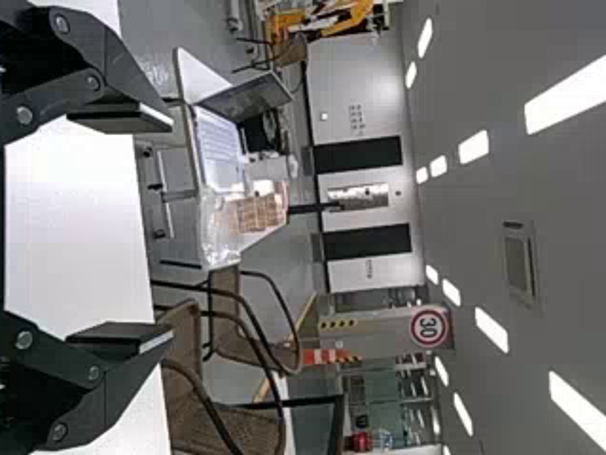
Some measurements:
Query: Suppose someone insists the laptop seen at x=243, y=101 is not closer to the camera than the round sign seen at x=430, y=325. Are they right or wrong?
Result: Wrong.
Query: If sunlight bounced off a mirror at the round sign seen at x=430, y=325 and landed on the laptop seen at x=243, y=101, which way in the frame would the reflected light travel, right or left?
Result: Left.
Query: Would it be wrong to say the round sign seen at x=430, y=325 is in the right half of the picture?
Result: No.
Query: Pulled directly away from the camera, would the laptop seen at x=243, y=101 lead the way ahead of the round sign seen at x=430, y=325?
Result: No.
